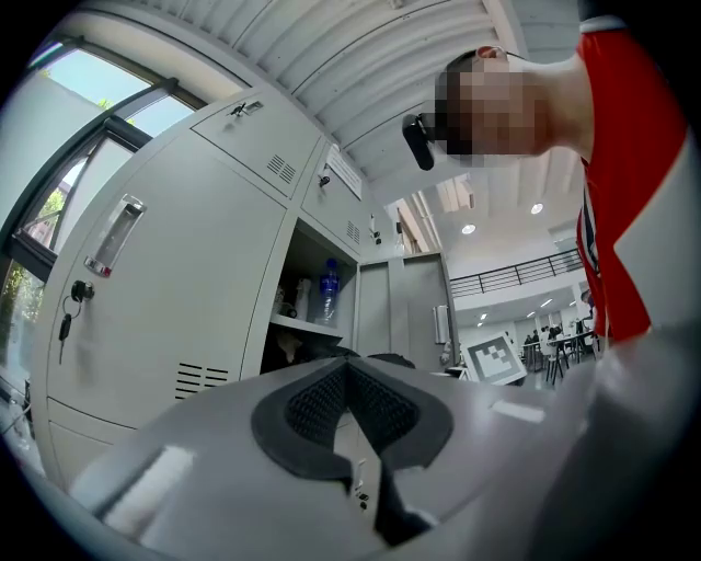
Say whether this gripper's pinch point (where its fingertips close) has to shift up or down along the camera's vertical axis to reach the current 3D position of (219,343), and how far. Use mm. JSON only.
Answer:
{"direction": "down", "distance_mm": 33}

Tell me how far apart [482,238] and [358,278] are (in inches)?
281.65

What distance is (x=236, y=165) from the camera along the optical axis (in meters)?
0.241

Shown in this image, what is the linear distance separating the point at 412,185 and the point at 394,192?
206 mm

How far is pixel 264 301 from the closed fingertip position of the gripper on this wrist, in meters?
0.203

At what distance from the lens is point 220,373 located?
16.9 centimetres

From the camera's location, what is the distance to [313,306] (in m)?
0.571

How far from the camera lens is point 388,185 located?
166.9 centimetres

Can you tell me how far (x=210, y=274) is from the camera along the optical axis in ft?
0.625

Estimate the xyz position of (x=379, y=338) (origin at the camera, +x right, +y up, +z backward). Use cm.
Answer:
(7.6, -15.1, -40.6)

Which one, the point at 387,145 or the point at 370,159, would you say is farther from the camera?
the point at 370,159

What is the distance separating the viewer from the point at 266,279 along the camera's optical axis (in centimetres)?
26.1

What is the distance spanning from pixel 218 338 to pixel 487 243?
25.249 ft

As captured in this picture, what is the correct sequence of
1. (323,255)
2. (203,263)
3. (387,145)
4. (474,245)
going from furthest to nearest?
(474,245), (387,145), (323,255), (203,263)

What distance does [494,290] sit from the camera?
511.2 centimetres

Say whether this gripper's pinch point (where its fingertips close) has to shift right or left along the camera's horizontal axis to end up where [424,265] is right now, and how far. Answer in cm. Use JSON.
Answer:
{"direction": "right", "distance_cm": 19.9}

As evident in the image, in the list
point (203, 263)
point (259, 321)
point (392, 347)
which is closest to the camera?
point (203, 263)

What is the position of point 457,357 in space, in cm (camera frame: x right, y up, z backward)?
(23.2, -17.0, -30.1)

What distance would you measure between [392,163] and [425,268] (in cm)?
175.6

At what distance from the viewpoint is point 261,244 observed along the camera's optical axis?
26.5cm

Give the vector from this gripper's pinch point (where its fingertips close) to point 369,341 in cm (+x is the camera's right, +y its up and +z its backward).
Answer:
(4.4, -10.9, -30.5)

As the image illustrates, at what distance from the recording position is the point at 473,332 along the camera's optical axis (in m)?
5.648

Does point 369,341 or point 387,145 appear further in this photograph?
point 387,145

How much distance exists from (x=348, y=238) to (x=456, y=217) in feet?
20.044

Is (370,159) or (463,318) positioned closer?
(370,159)

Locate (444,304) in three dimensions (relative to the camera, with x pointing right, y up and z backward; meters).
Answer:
(0.231, -0.061, -0.371)

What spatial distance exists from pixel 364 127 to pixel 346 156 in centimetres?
33.9
